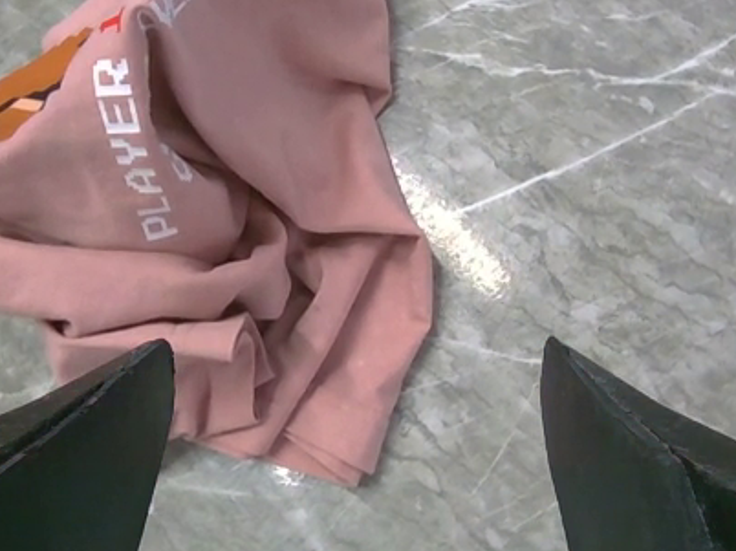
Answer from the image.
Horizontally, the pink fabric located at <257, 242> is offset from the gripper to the left.
